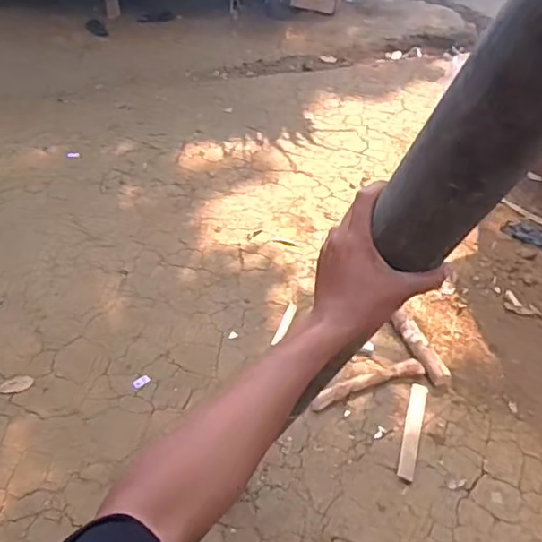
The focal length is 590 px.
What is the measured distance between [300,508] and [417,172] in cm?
137.3

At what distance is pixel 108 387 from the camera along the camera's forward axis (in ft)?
6.127

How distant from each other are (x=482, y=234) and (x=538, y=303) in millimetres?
422

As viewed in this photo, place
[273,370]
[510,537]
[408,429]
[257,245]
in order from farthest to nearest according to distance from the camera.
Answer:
[257,245] > [408,429] > [510,537] > [273,370]

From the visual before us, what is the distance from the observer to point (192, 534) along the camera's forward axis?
43.1 centimetres

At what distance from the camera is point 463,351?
6.788 ft

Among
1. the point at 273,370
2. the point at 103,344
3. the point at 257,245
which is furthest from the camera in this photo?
the point at 257,245

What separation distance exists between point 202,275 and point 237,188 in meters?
0.660

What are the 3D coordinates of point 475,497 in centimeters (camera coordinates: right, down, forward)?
(55.3, 61.3, 168.8)

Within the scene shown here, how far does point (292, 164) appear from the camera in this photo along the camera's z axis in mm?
2935

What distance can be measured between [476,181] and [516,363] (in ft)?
5.981

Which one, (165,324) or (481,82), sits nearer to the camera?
(481,82)

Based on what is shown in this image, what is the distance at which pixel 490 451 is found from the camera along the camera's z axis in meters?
1.797

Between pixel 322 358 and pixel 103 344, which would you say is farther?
pixel 103 344

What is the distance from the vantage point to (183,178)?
2.792 metres

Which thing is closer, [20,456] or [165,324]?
[20,456]

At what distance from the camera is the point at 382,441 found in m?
1.790

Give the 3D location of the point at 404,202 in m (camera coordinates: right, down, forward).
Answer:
(0.106, -0.056, 0.480)

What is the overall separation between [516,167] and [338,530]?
1404 millimetres

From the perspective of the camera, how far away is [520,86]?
1.144ft

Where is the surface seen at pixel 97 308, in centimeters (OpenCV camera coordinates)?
(-63.5, 13.6, 215.0)

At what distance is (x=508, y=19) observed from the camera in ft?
1.119

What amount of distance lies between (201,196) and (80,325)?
87.5cm
